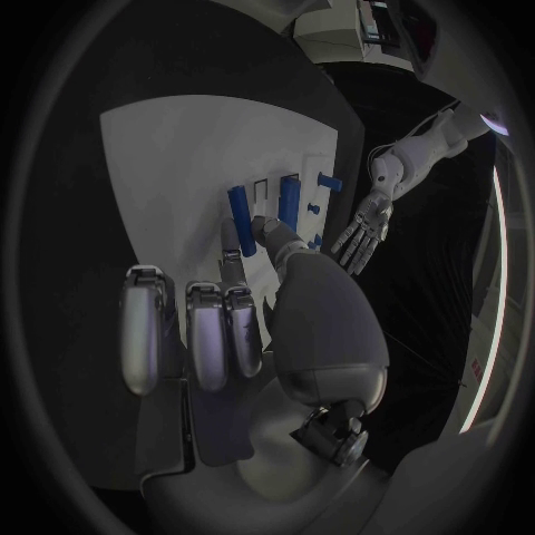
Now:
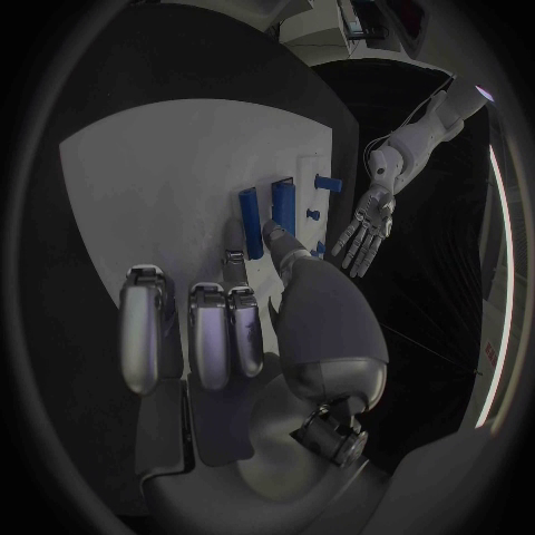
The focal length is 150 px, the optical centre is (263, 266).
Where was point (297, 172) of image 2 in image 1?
[302, 169]
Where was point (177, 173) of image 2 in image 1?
[203, 159]
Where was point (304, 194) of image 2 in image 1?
[307, 189]
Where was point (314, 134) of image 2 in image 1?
[321, 135]
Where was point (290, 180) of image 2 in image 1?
[296, 175]
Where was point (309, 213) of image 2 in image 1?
[310, 207]
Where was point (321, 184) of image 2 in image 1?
[323, 182]
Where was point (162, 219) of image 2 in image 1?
[187, 196]
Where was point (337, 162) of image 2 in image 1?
[339, 162]
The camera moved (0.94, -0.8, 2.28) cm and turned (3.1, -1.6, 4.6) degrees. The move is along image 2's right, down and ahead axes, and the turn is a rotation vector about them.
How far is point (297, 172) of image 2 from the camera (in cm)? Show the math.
Match in image 1: (302, 169)
Lens distortion: too large to triangulate
Depth ≈ 20.0 cm
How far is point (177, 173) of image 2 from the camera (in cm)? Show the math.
Match in image 1: (203, 159)
Lens distortion: too large to triangulate
Depth ≈ 9.1 cm
